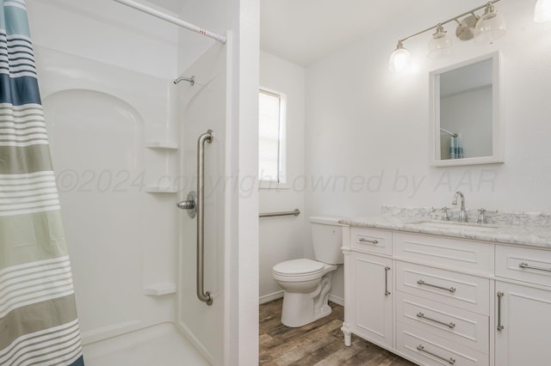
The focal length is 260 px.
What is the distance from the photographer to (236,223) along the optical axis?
129 centimetres

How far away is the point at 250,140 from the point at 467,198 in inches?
58.9

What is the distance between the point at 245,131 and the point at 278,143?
1.47m

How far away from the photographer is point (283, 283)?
2.01 m

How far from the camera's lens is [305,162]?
2.90 metres

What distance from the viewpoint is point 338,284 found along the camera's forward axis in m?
2.49

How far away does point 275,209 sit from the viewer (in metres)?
2.63

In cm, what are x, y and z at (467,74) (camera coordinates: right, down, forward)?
(126, -72, 174)

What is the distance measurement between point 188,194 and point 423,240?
1403 millimetres

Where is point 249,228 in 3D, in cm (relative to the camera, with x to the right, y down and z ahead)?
(-13, 23, 131)

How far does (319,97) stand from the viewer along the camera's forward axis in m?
2.77

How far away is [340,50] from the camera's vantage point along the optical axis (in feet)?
8.41

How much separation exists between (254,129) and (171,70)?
1096 millimetres

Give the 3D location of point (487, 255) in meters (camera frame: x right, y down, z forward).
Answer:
(1.00, 0.34, 1.24)

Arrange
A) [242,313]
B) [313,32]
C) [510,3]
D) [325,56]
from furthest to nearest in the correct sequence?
[325,56] > [313,32] > [510,3] > [242,313]

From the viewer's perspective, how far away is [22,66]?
1034 millimetres

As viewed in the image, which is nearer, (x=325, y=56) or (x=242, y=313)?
(x=242, y=313)

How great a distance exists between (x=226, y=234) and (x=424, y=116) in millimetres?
1676

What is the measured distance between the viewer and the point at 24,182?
3.31 feet

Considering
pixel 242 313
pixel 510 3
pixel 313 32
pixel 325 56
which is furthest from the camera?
pixel 325 56

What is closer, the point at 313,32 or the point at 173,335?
the point at 173,335

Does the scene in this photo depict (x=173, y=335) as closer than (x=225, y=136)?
No

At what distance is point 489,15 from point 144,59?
219cm
